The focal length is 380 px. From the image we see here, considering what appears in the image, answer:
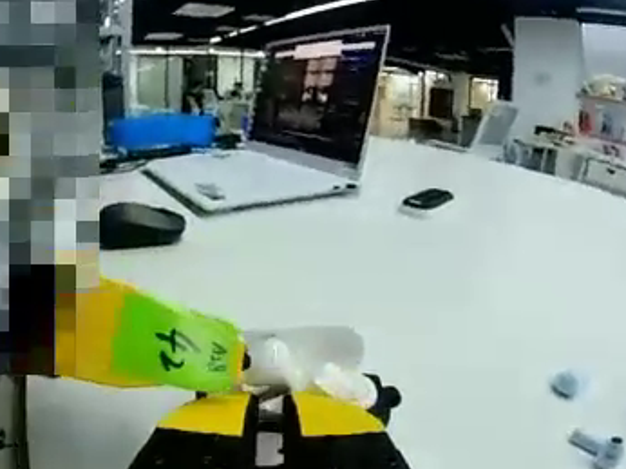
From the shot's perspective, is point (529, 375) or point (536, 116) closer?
point (529, 375)

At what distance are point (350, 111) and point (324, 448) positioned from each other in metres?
0.558

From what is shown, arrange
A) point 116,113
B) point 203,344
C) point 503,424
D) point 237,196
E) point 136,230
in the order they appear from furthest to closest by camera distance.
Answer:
point 116,113 > point 237,196 > point 136,230 > point 503,424 > point 203,344

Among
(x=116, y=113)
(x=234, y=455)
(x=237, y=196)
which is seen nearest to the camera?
(x=234, y=455)

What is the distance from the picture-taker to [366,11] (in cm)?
469.0

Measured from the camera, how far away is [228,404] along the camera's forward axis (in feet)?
0.329

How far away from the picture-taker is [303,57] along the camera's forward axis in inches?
26.61

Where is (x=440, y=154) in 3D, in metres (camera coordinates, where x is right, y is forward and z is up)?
(0.390, 1.094, 0.235)

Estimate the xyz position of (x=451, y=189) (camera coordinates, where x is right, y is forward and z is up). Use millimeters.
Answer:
(253, 659, 79)

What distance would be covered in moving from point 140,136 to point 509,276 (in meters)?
0.895

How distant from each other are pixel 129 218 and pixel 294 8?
535.1 centimetres

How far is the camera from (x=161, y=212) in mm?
369

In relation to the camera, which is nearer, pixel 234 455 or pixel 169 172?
pixel 234 455

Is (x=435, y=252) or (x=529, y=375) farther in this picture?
(x=435, y=252)

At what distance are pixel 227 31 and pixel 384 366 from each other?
5.523m

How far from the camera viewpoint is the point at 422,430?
16.6 cm

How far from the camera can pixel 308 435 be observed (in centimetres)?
8.4

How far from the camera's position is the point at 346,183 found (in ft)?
1.840

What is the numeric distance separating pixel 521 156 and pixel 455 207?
3.887 metres

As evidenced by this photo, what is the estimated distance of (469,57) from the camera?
494.8 cm

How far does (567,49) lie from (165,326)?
5.562 metres

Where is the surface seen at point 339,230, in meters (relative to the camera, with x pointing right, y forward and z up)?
(0.029, 0.420, 0.004)

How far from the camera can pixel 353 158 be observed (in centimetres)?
57.3
